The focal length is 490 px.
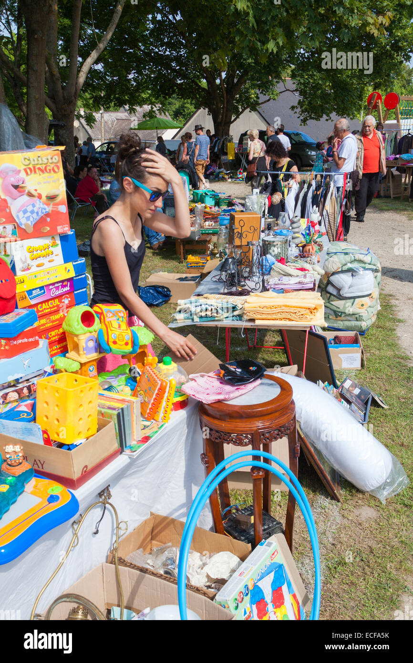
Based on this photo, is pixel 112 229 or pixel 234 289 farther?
pixel 234 289

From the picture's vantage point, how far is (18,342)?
1.94 m

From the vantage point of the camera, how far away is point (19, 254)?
2.14 m

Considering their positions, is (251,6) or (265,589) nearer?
(265,589)

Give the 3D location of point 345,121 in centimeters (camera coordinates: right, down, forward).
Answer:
(239, -360, 835)

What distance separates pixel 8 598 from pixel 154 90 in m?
24.0

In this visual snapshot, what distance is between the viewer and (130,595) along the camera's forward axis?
191 cm

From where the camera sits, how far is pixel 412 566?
2.50 metres

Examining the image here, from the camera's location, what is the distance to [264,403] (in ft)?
7.02

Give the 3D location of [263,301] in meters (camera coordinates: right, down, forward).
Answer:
(0.41, -0.21, 3.45)

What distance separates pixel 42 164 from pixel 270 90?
24.0 meters

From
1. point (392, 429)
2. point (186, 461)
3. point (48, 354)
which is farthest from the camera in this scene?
point (392, 429)

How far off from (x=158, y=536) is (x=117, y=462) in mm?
592

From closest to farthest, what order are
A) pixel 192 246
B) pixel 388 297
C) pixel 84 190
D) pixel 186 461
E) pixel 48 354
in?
pixel 48 354, pixel 186 461, pixel 388 297, pixel 192 246, pixel 84 190

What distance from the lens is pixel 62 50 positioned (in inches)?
695

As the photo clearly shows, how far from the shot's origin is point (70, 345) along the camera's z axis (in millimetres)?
2066

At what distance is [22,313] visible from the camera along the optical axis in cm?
199

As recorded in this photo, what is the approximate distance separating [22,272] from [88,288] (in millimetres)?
848

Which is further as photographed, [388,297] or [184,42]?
[184,42]

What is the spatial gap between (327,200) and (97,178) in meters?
7.09

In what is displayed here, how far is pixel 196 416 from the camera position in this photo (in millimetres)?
2469

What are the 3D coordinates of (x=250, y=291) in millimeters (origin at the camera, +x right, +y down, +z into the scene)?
(344, -313, 3832)

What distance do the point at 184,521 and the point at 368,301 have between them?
11.5 feet
